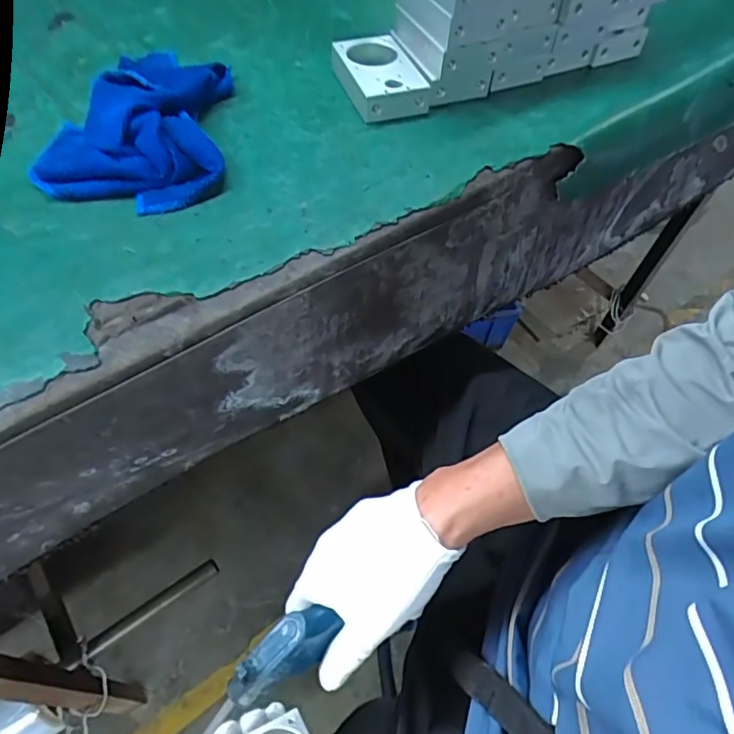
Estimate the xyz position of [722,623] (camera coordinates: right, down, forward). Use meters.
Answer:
(0.157, 0.113, 0.233)

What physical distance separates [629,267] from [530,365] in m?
0.374

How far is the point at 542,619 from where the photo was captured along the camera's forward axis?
14.82 inches

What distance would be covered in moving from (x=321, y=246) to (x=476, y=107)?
21.7cm

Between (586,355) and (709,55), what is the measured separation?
30.24 inches

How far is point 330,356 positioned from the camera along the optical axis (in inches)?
17.20

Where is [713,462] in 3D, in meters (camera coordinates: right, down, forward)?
(0.186, 0.051, 0.283)

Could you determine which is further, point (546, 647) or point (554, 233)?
point (554, 233)

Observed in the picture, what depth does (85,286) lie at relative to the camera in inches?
13.54

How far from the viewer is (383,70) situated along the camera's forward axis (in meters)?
0.457

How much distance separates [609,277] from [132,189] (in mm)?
1227

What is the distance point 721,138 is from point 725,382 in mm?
461

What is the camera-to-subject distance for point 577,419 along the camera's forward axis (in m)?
0.336

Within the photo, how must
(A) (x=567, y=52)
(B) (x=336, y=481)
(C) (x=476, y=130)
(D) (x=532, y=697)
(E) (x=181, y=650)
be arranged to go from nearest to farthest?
(D) (x=532, y=697)
(C) (x=476, y=130)
(A) (x=567, y=52)
(E) (x=181, y=650)
(B) (x=336, y=481)

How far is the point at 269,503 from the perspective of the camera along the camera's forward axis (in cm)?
98.0

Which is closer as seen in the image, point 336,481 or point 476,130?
point 476,130

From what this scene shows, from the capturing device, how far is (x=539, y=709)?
336 mm

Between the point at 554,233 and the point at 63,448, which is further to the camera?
the point at 554,233

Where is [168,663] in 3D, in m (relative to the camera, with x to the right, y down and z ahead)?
(-0.324, 0.482, 0.859)

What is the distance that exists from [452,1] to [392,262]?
200 millimetres

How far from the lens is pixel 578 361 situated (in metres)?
1.216

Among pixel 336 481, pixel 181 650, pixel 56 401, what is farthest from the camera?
pixel 336 481

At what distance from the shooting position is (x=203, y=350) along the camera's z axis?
0.345 m
